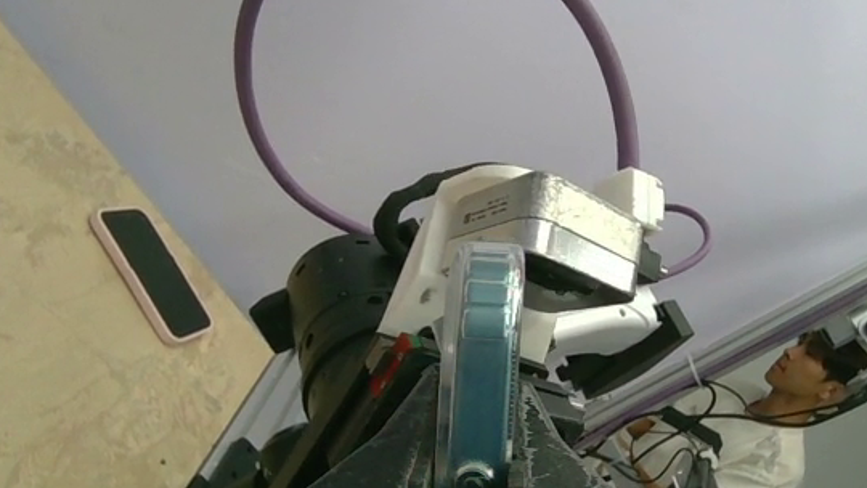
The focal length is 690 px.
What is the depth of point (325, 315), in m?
0.261
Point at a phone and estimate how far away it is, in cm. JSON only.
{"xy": [124, 230], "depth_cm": 68.8}
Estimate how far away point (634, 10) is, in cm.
73.9
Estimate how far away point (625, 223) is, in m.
0.184
